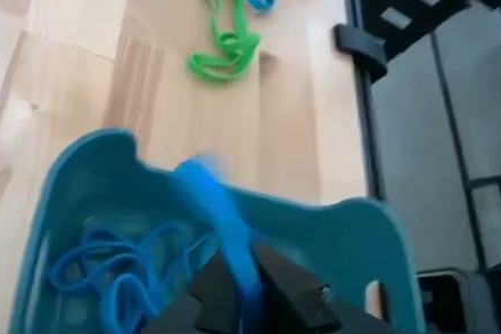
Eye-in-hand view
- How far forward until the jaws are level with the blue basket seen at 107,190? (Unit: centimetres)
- 4.5 centimetres
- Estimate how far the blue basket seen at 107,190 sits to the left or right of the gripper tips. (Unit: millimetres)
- 51 millimetres to the left
